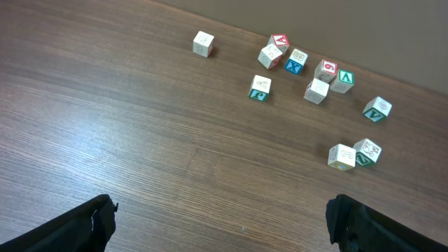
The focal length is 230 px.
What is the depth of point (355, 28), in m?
0.420
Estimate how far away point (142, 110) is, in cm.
37.4
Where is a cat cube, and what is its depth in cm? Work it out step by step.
Location: (203, 41)
Opposite edges: (199, 53), (207, 33)
Apparent size = sqrt((207 - 199)^2 + (53 - 33)^2) = 22 px
Real size: about 3.9 cm
Depth = focal length * real size / apparent size = 230 * 3.9 / 22 = 40.8 cm
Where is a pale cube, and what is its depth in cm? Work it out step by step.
Location: (316, 91)
Opposite edges: (311, 101), (321, 81)
Apparent size = sqrt((321 - 311)^2 + (101 - 81)^2) = 22 px
Real size: about 3.9 cm
Depth = focal length * real size / apparent size = 230 * 3.9 / 22 = 40.8 cm
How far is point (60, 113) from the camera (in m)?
0.353
